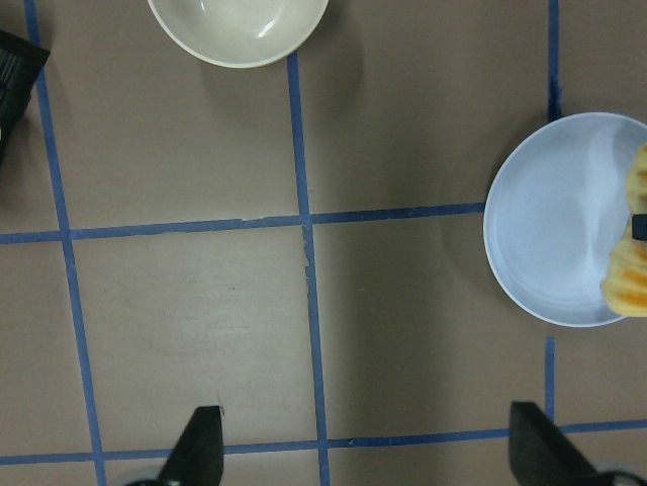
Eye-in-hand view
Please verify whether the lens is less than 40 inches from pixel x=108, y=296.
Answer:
yep
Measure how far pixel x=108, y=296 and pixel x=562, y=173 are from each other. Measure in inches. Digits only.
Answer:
18.5
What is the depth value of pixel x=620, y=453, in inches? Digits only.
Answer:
19.8
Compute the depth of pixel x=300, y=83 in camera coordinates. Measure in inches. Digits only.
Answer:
17.5
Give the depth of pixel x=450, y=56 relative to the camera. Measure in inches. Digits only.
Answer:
17.4
